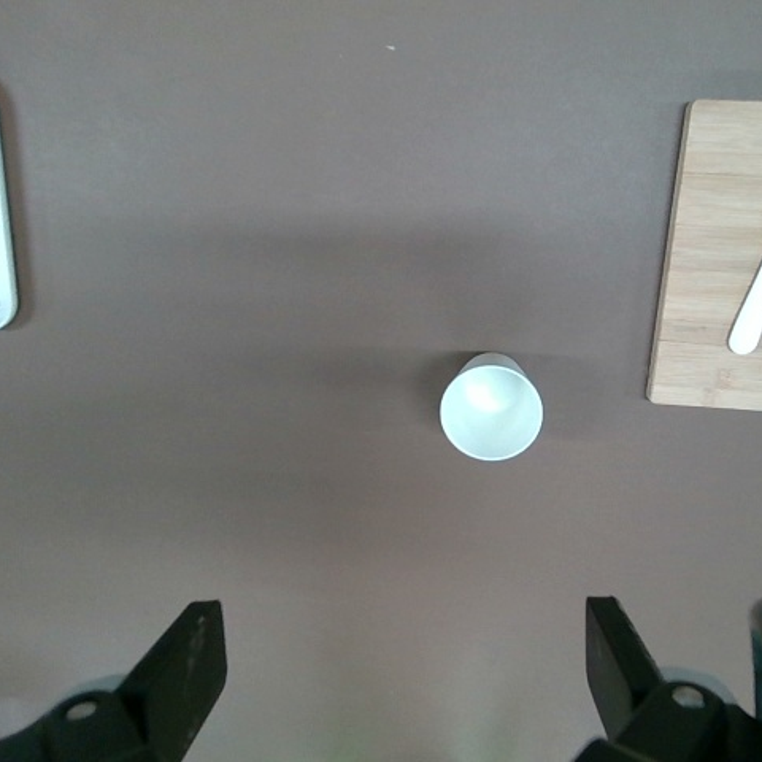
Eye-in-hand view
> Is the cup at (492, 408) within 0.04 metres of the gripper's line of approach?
No
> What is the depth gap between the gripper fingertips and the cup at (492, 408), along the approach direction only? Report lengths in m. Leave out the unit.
0.355
